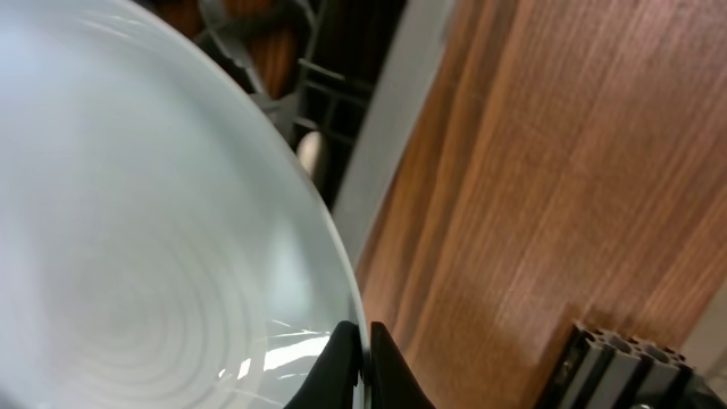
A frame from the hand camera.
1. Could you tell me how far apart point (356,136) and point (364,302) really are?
I'd say 97 mm.
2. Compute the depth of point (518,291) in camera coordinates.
That's 202 mm.
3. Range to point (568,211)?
Approximately 185 mm.
